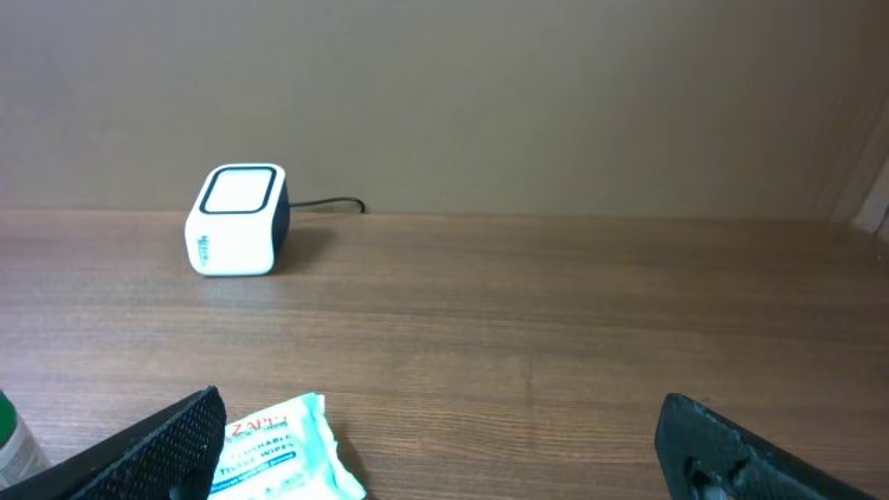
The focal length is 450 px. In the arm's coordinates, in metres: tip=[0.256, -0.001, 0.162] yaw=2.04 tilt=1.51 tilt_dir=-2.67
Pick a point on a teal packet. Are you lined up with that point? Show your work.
Teal packet: pixel (279, 463)
Where the gripper would land, going straight down: below the image
Gap right in the image ≈ -0.088 m
Gap up in the image ≈ 0.095 m
Image right, in the arm's axes = (cos(yaw), sin(yaw)) = (cos(2.04), sin(2.04)) = (-0.452, 0.892)
Image up, in the arm's axes = (-sin(yaw), cos(yaw)) = (-0.892, -0.452)
Move = gap right × image right + gap up × image up = -0.088 × (-0.452, 0.892) + 0.095 × (-0.892, -0.452) = (-0.045, -0.121) m
Target = tip + move = (0.256, -0.001) + (-0.045, -0.121) = (0.211, -0.122) m
Distance to move = √((-0.045)² + (-0.121)²) = 0.129 m
Lined up (within 0.02 m)? 0.129 ≥ 0.02, so no
